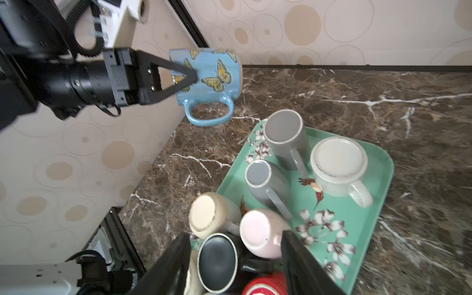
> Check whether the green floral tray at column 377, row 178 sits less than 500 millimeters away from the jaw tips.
yes
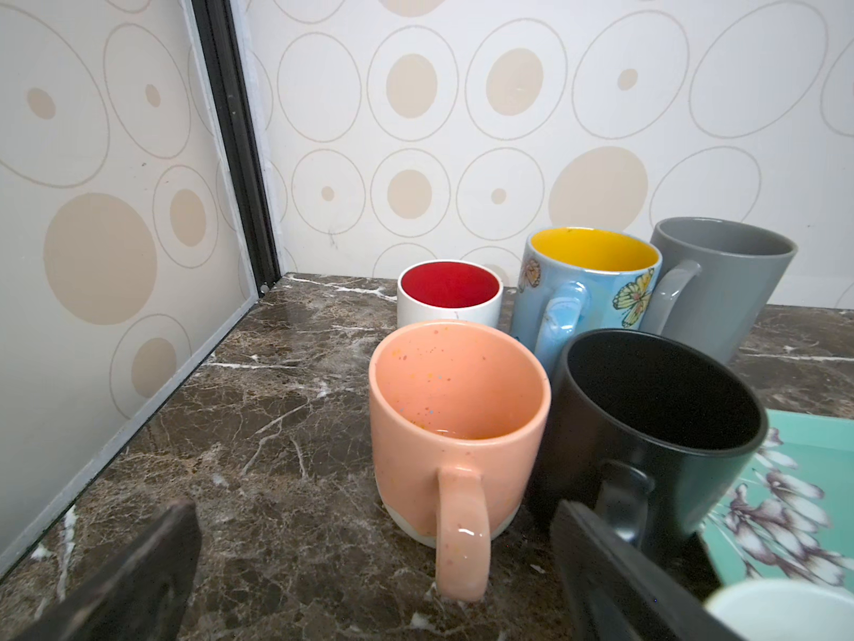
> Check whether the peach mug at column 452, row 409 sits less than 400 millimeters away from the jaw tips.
yes
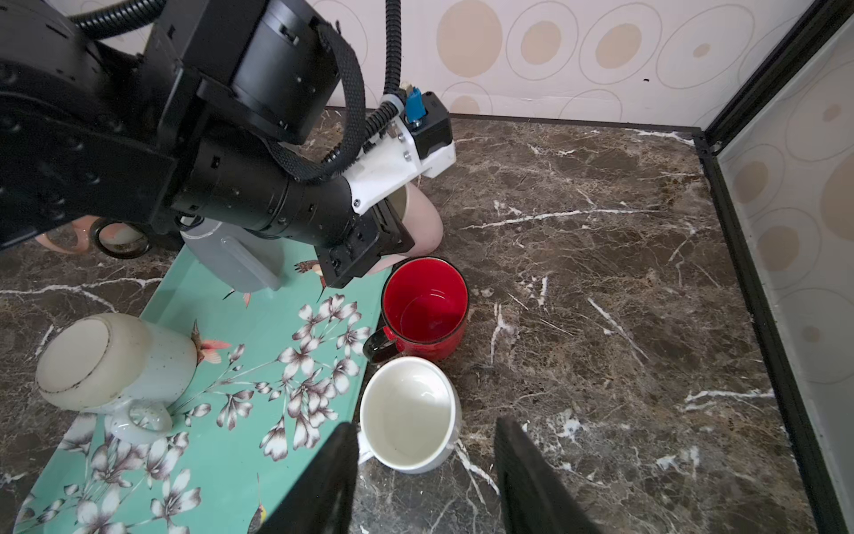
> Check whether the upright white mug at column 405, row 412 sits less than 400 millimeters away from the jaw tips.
yes
